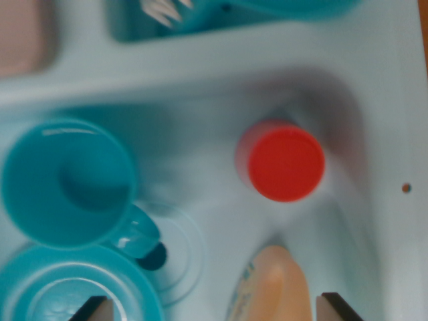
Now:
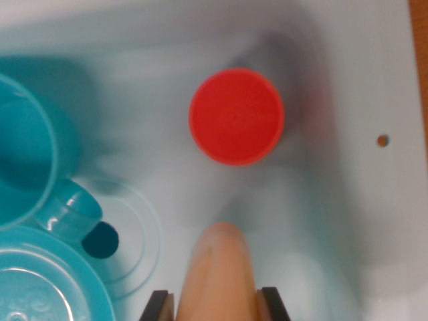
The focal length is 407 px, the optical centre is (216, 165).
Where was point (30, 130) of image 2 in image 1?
[99, 159]
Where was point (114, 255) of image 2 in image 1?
[163, 268]
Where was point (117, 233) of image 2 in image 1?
[166, 249]
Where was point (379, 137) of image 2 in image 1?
[403, 185]
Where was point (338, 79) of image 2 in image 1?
[371, 139]
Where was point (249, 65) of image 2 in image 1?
[286, 111]
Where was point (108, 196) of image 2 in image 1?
[160, 217]
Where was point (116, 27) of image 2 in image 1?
[189, 87]
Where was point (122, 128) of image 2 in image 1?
[176, 160]
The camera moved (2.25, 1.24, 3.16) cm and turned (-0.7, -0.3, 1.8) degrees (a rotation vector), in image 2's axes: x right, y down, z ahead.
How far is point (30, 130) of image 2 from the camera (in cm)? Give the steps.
Same point in image 1: (99, 159)
Lens distortion: small
Without the rotation = (99, 159) rotated by (0.7, 0.3, -1.8) degrees = (101, 158)
Disparity in x = 101 - 30 = 71 px
Pixels from centre = 101 - 216 = -115 px
Depth = (focal length · move right - pixels from centre · move ahead) / disparity = (407 · 2.25 - (-115) · 3.16) / 71 = (915.75 - (-363.4)) / 71 = 1279.15 / 71 = 18.0 cm
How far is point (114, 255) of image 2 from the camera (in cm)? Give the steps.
Same point in image 1: (163, 268)
Lens distortion: small
Without the rotation = (163, 268) rotated by (0.7, 0.3, -1.8) degrees = (168, 264)
Disparity in x = 168 - 114 = 54 px
Pixels from centre = 168 - 216 = -48 px
Depth = (focal length · move right - pixels from centre · move ahead) / disparity = (407 · 2.25 - (-48) · 3.16) / 54 = (915.75 - (-151.68)) / 54 = 1067.43 / 54 = 19.8 cm
